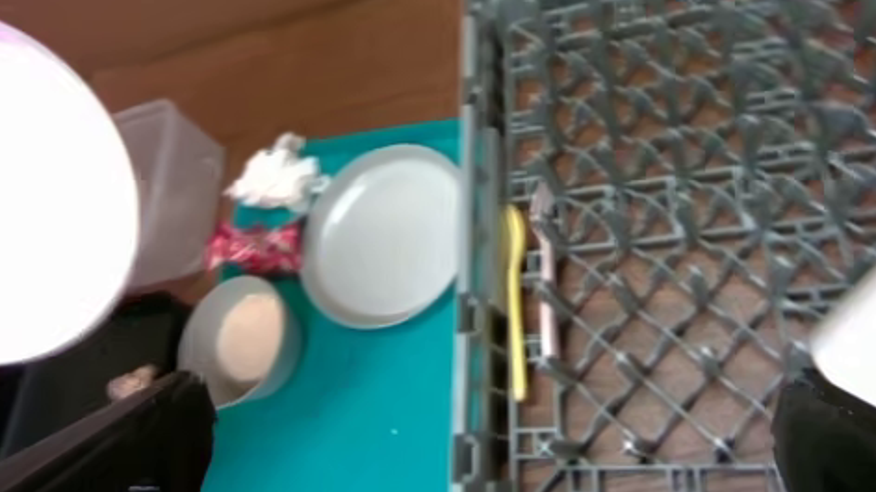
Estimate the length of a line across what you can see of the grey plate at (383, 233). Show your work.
Actual size: about 18.6 cm
Edge pixels: (376, 328), (384, 148)
Size in the image = sqrt((384 - 376)^2 + (328 - 148)^2) = 180 px
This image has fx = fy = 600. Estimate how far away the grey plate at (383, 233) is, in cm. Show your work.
Distance = focal length * actual size / size in the image = 600 * 18.6 / 180 = 62.0 cm
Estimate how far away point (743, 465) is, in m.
0.402
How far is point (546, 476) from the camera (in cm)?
44.5
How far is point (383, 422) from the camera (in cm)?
51.8
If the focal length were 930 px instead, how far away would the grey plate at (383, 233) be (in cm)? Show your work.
Distance = focal length * actual size / size in the image = 930 * 18.6 / 180 = 96.1 cm
